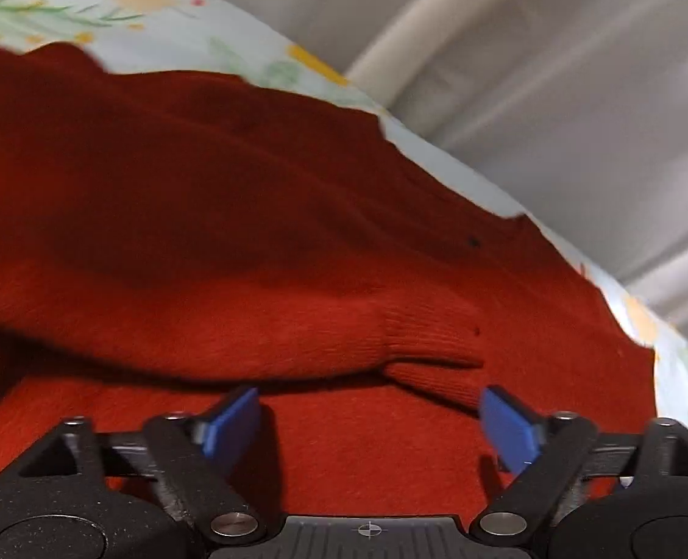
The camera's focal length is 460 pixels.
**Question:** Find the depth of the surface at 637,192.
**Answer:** It's roughly 46.3 cm from the lens.

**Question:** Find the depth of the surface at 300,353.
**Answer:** It's roughly 15.8 cm from the lens.

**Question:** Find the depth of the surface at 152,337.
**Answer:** It's roughly 13.4 cm from the lens.

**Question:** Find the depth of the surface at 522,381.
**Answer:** It's roughly 24.4 cm from the lens.

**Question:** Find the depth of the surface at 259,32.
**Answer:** It's roughly 34.0 cm from the lens.

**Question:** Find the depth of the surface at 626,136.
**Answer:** It's roughly 41.5 cm from the lens.

